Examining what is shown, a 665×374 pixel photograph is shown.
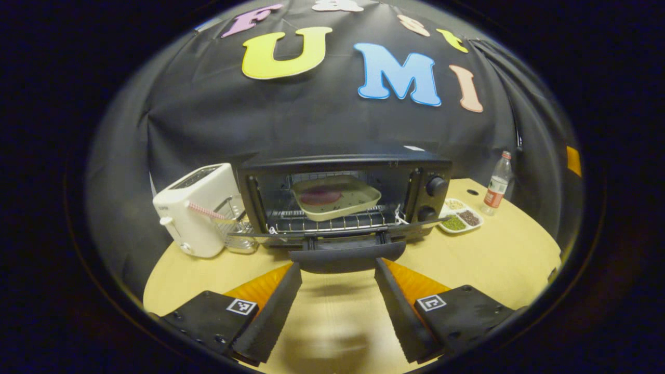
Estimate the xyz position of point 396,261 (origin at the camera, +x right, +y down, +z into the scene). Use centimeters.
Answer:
(12.4, 15.6, 27.7)

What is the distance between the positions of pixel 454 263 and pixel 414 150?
27.9 centimetres

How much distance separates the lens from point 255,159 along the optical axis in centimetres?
24.4

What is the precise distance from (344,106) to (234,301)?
0.58 metres

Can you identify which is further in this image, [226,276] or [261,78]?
[261,78]

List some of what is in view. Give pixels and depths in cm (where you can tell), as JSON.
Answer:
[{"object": "oven door handle", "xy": [347, 257], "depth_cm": 15.0}, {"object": "wire rack", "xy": [327, 222]}, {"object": "electric oven", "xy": [345, 195]}, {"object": "white toaster", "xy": [199, 208], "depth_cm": 23.1}, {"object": "white divided dish", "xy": [460, 215], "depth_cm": 36.0}, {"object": "pale wooden table", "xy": [499, 259]}]

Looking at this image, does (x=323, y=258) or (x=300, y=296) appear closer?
(x=323, y=258)

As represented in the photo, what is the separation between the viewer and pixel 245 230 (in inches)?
11.86

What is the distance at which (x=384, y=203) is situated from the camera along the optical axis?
367 mm

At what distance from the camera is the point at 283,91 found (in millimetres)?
432

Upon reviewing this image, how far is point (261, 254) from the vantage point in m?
0.31

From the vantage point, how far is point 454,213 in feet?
1.22

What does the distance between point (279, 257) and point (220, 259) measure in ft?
0.48

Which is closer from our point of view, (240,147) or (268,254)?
(268,254)

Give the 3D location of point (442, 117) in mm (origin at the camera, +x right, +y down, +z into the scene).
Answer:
(453, -343, 508)

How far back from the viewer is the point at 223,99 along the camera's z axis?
1.296 feet

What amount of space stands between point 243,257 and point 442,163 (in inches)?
17.23

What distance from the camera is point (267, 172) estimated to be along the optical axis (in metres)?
0.22
